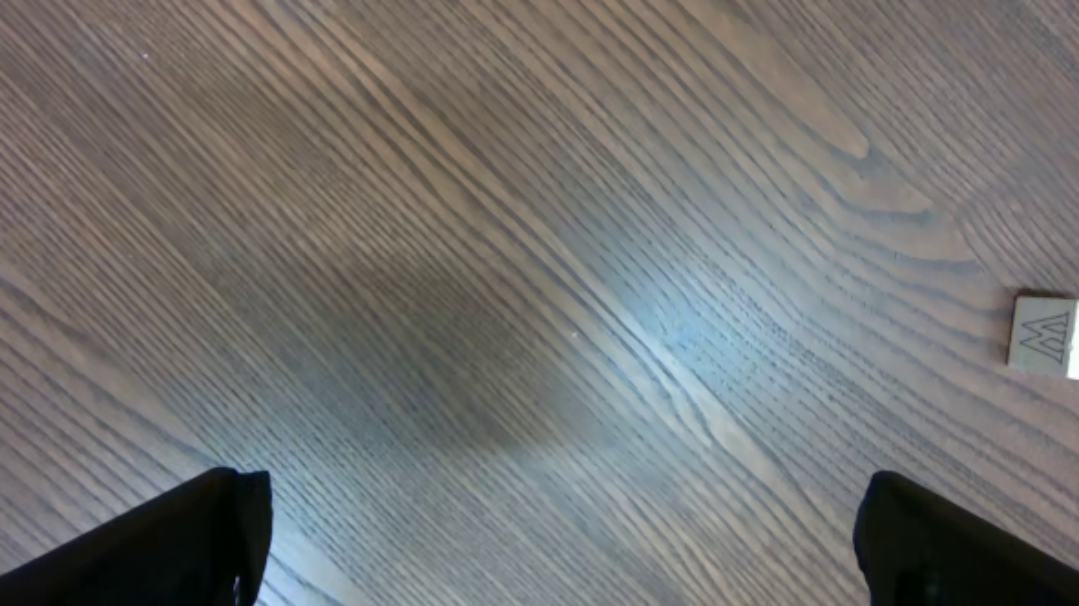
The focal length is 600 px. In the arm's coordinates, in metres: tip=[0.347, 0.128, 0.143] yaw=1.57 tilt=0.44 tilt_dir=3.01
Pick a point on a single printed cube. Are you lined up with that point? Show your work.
Single printed cube: at (1065, 336)
Going straight down, the gripper lands at: (514, 370)
Offset right in the picture: about 0.214 m
Offset up in the picture: about 0.017 m
Picture right, in the arm's axes = (cos(yaw), sin(yaw)) = (cos(1.57), sin(1.57)) = (0.001, 1.000)
Picture up, in the arm's axes = (-sin(yaw), cos(yaw)) = (-1.000, 0.001)
Move = offset right * picture right + offset up * picture up = 0.214 * (0.001, 1.000) + 0.017 * (-1.000, 0.001) = (-0.017, 0.214) m
Target = tip + move = (0.347, 0.128) + (-0.017, 0.214) = (0.330, 0.342) m
Length of the move = sqrt((-0.017)^2 + 0.214^2) = 0.215 m
Lined up (within 0.02 m)? 0.215 >= 0.02, so no
